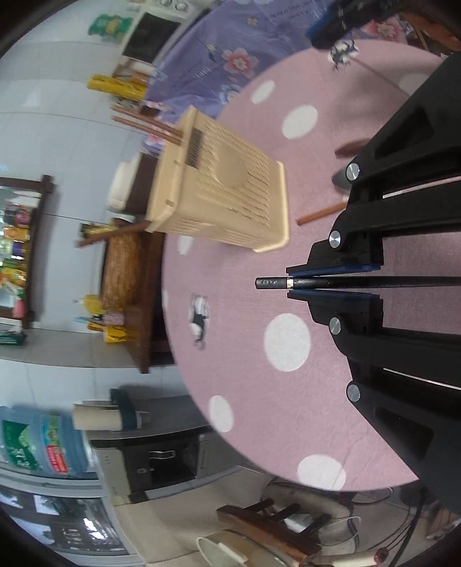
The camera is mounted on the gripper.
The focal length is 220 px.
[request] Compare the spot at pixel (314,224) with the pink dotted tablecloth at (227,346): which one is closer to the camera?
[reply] the spot at pixel (314,224)
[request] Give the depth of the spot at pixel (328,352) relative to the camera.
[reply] 8.1 in
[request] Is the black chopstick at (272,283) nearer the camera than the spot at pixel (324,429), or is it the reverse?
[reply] the black chopstick at (272,283)
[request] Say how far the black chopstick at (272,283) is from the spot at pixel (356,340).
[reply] 3.0 in
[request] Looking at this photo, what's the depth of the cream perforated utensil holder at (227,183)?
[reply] 7.9 in
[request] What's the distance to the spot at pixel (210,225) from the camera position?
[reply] 7.9 in
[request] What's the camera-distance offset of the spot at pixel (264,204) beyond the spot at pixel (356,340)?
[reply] 7.0 in
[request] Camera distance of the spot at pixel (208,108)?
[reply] 25.9 in
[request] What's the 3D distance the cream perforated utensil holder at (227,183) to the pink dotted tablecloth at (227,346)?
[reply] 9.5 in
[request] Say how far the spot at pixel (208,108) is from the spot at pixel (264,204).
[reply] 29.4 in
